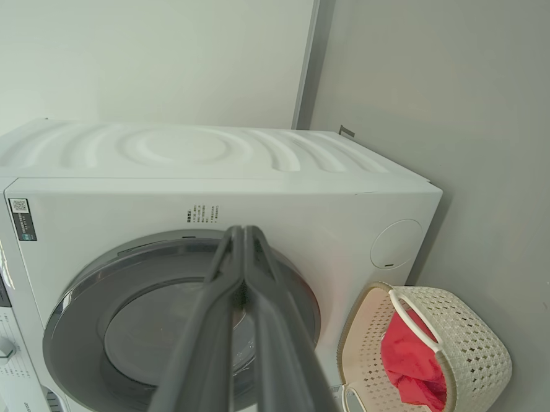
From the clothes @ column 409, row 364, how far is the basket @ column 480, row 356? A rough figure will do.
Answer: about 10 centimeters
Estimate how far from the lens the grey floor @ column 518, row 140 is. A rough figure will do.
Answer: about 44 centimeters
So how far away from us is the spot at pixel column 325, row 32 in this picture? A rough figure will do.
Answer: about 87 centimeters
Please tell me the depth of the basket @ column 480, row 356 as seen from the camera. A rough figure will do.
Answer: about 40 centimeters
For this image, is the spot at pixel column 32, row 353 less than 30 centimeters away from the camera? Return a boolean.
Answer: false
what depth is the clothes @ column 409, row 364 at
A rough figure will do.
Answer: about 46 centimeters
